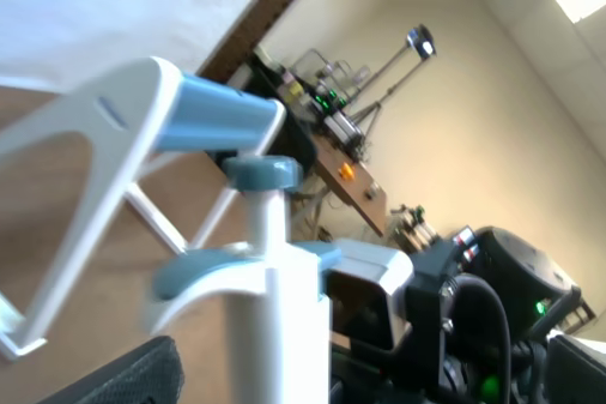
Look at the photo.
Distance from the end of the fingers to the stand @ (x=122, y=143), please. A rough figure will do.
=> Around 0.28 m.
